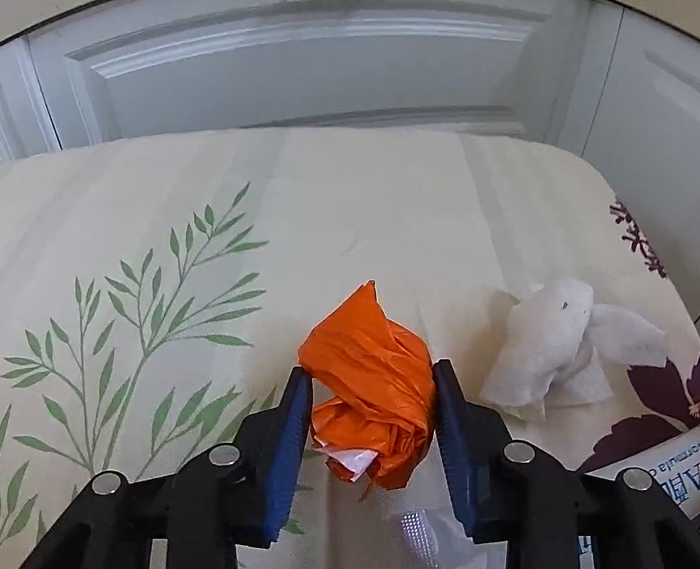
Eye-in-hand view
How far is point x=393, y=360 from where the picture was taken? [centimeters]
10.7 centimeters
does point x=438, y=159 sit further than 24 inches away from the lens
No
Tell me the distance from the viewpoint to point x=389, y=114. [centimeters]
53.8 centimeters
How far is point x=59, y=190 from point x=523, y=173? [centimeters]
33.4 centimeters
